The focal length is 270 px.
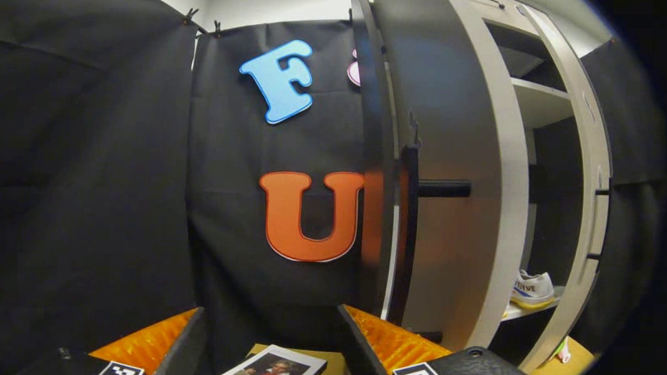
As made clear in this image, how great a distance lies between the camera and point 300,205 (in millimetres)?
828

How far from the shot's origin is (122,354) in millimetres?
61

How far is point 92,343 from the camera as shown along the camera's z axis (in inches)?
12.65

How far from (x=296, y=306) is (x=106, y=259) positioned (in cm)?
60.5

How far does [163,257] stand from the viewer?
0.610 meters

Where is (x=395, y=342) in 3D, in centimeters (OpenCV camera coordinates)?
(3.4, 8.0, 10.2)

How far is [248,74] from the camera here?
85.6 centimetres

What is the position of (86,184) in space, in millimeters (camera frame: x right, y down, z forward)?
(-547, -16, 401)

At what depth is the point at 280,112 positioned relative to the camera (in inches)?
34.00

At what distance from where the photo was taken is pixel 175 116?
0.690 meters

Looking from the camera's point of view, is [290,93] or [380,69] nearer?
[380,69]

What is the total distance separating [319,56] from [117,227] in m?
0.917

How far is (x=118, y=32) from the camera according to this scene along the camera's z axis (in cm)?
42.8

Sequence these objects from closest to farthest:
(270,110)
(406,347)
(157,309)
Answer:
(406,347) → (157,309) → (270,110)

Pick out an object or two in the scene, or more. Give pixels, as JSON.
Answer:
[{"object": "small toy", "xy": [563, 350]}, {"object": "shoe", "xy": [532, 290]}]

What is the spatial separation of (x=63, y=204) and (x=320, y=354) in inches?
33.86

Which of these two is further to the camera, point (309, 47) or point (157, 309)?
point (309, 47)

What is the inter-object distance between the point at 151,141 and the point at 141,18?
19.18 inches
